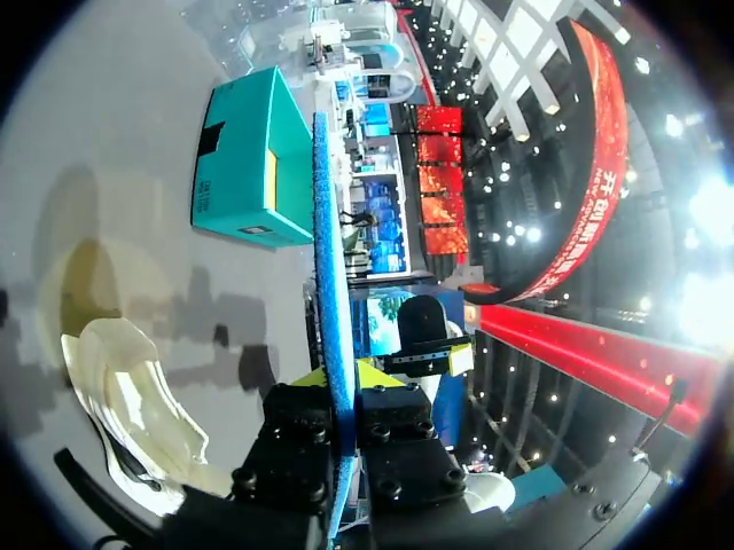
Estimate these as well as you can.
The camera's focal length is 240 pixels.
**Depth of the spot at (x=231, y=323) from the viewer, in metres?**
0.423 m.

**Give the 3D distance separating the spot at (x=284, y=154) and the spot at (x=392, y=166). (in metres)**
6.482 m.

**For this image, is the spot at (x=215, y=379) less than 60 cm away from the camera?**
Yes.

